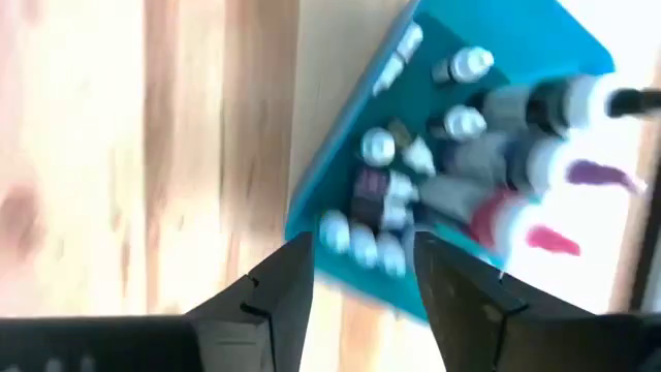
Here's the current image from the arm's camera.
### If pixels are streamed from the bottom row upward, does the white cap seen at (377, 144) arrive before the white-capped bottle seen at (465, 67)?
yes

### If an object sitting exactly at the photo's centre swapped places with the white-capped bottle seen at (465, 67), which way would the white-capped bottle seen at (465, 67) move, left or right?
left

